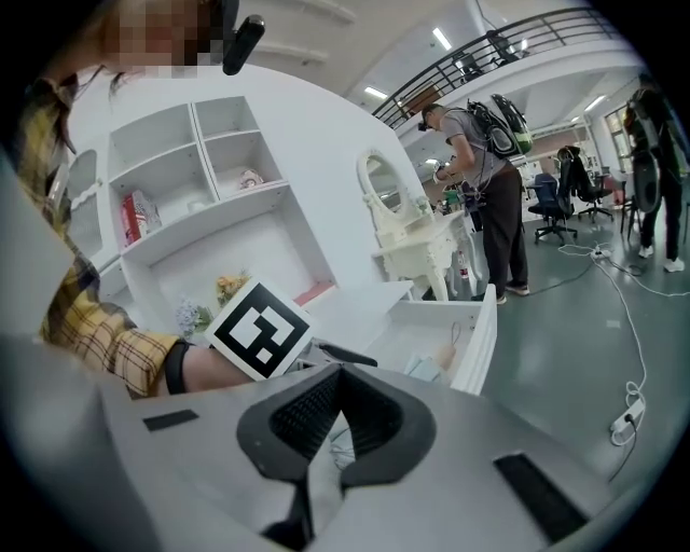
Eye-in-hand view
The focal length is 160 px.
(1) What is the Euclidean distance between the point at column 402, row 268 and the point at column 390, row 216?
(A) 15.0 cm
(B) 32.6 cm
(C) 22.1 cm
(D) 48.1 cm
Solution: D
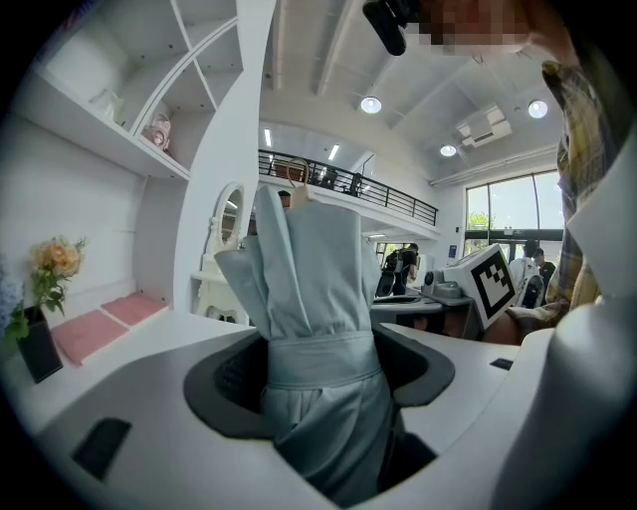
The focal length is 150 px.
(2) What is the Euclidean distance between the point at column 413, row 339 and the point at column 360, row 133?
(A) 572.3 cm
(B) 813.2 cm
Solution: A
